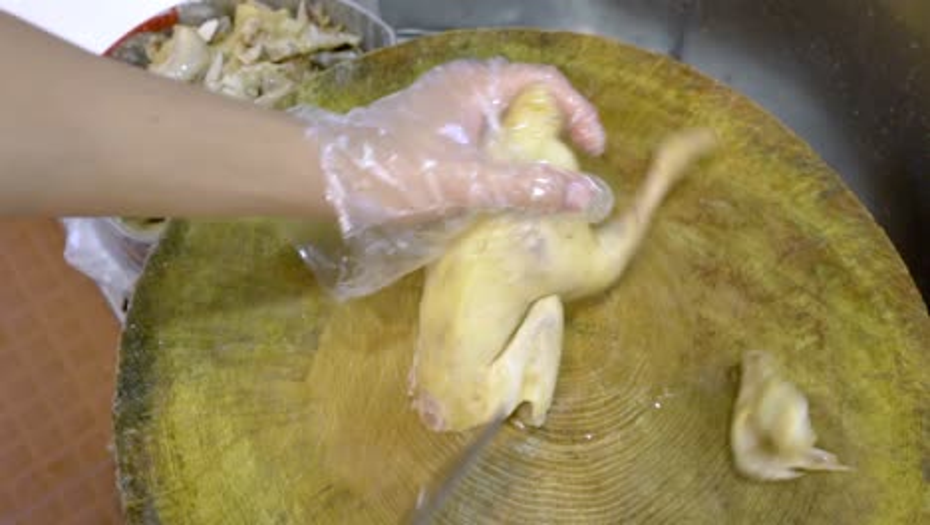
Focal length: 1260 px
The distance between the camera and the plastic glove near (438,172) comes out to 66.0 cm.
